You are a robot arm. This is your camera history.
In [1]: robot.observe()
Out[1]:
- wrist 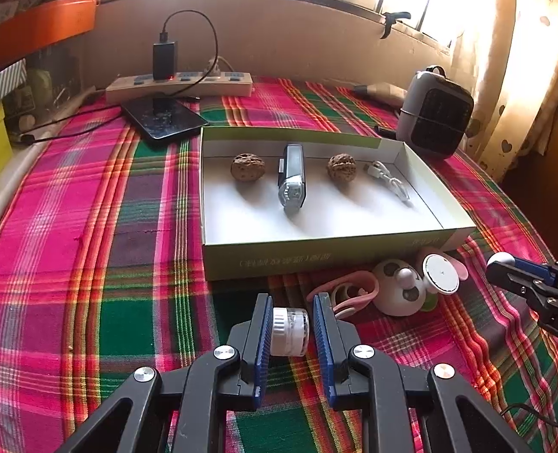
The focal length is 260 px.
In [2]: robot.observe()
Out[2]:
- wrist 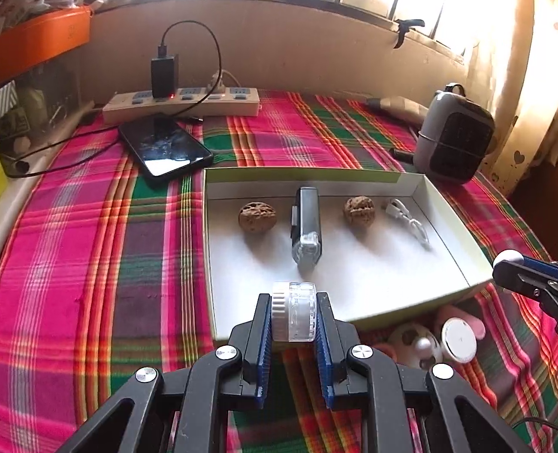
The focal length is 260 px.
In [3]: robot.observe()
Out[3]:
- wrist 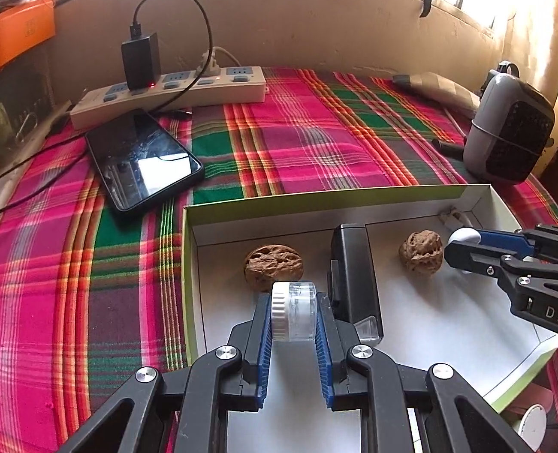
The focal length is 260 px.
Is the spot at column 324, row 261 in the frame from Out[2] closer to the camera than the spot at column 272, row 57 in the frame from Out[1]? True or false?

true

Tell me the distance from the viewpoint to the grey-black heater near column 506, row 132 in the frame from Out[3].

about 18.6 centimetres

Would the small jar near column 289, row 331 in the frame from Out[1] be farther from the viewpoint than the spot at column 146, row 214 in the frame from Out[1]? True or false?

false

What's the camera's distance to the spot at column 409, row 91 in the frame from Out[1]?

about 31.8 centimetres

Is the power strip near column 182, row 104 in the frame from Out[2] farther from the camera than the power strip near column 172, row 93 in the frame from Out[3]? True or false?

true

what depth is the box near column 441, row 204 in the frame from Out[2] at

about 24.9 centimetres

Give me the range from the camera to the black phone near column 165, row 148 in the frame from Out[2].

about 27.9 centimetres

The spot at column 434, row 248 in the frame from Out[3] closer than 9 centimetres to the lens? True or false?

false

